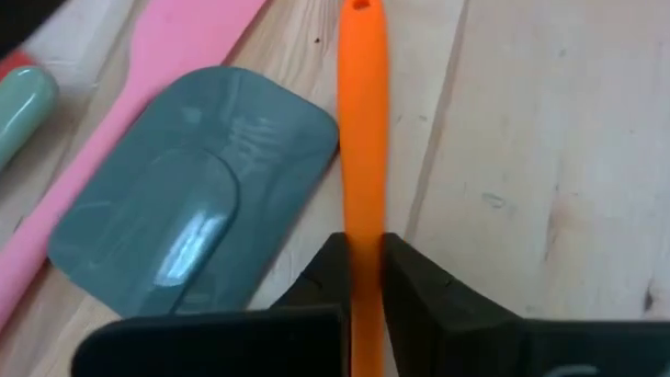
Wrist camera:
Prompt: camera to the pink handle at 90,156 distance pls
Response: 11.0 centimeters

Prompt: Distance of the orange utensil handle at 362,120 from the lens?
Response: 10.7 centimeters

Prompt: Pixel 103,180 is how far from the camera?
Response: 10.4 centimeters

